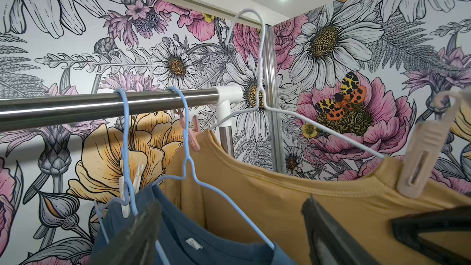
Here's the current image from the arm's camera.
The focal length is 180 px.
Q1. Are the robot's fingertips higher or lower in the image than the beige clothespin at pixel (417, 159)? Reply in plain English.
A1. The robot's fingertips are lower in the image.

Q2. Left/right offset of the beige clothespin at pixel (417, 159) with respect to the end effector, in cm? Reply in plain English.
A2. The horizontal offset in the image from the tool tip to the beige clothespin at pixel (417, 159) is 13.7 cm to the right.

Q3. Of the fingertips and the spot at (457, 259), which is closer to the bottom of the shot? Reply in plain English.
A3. The spot at (457, 259) is closer to the bottom edge than the fingertips.

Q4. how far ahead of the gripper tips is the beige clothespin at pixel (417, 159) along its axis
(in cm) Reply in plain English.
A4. Only counting the approach direction, the beige clothespin at pixel (417, 159) is forward of the fingertip plane by 4.2 cm.

